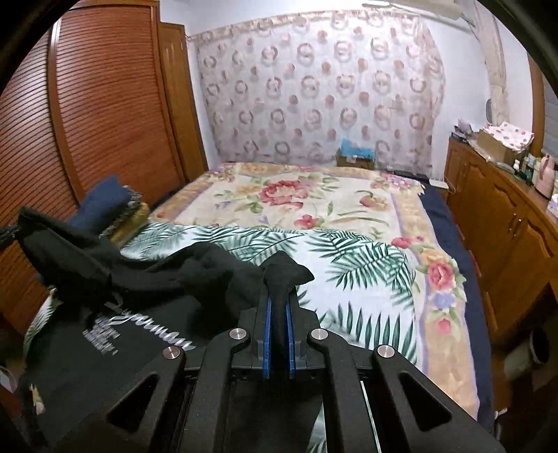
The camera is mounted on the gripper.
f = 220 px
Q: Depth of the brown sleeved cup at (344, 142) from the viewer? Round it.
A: This image doesn't seem to have a brown sleeved cup in it.
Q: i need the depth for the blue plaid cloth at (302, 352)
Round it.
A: I can't answer that: there isn't a blue plaid cloth in the photo.
Q: I wonder if the surface at (111, 159) is further away from the camera than the surface at (445, 352).
A: Yes
